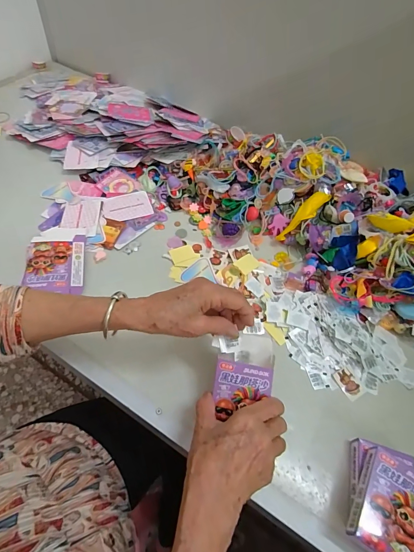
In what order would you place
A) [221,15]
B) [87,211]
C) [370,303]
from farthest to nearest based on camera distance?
[221,15], [87,211], [370,303]

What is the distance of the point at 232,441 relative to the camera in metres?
0.302

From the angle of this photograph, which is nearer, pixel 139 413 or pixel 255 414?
pixel 255 414

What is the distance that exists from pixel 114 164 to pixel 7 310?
41.2cm

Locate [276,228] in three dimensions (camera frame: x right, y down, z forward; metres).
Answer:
(0.125, -0.087, 0.575)

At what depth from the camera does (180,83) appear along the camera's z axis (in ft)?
2.798

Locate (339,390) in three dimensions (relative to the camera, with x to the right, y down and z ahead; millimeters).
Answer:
(178, 155, 439)

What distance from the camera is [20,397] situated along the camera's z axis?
96.3 cm

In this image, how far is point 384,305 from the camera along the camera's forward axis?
0.489 m

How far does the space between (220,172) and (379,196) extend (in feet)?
0.927

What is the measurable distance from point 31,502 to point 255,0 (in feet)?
2.851

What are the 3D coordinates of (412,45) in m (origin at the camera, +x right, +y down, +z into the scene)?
(0.360, -0.406, 0.560)

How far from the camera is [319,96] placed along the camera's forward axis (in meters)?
0.671

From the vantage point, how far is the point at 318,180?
1.847 ft

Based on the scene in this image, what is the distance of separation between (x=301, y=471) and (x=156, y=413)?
0.602 ft

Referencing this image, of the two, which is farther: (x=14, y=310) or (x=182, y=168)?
(x=182, y=168)

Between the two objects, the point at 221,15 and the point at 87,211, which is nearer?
the point at 87,211

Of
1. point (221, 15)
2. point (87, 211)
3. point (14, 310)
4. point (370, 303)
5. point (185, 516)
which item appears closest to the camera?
point (185, 516)

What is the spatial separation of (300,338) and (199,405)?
0.190 meters

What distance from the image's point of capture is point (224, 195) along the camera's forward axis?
59.3cm

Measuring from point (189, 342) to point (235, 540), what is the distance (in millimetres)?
737

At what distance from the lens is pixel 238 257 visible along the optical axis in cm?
53.8

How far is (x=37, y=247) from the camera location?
0.493 m
